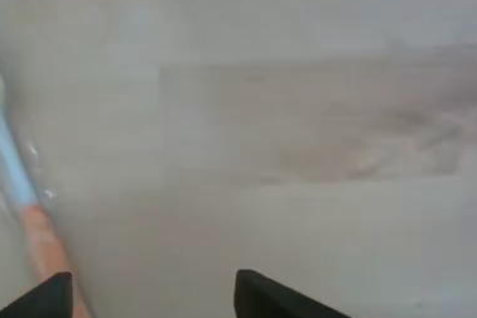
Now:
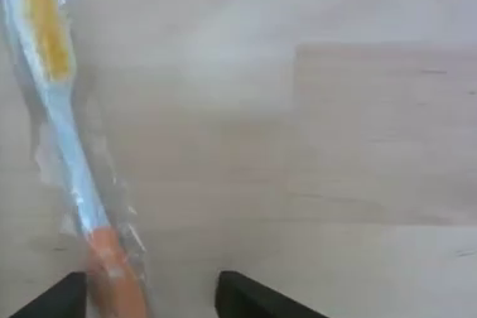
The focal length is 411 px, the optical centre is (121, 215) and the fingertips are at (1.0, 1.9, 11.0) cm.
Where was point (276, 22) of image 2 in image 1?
[144, 53]
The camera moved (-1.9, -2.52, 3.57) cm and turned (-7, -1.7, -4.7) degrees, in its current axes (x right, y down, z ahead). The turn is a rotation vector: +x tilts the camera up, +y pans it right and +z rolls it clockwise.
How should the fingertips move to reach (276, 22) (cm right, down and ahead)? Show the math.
Same point in image 1: (144, 53)
Lens distortion: small
Corrected for the turn = (144, 53) rotated by (7, 1.7, 4.7) degrees = (174, -6)
Shift in x = 174 - 276 = -102 px
Pixels from centre = 174 - 121 = 53 px
Depth = (focal length * move right - pixels from centre * move ahead) / shift = (411 * (-1.9) - 53 * 3.57) / (-102) = (-780.9 - 189.21) / (-102) = -970.11 / (-102) = 9.5 cm
Right of the camera = (x - centre x) * depth / focal length = (276 - 121) * 9.5 / 411 = 3.6 cm
Down from the camera = (y - centre y) * depth / focal length = (22 - 215) * 9.5 / 411 = -4.5 cm
From the fingertips = (right, down, depth) - fingertips = (3.6, -4.5, 9.5) - (1.0, 1.9, 11.0) = (2.6, -6.4, -1.5) cm
Between the fingers? no
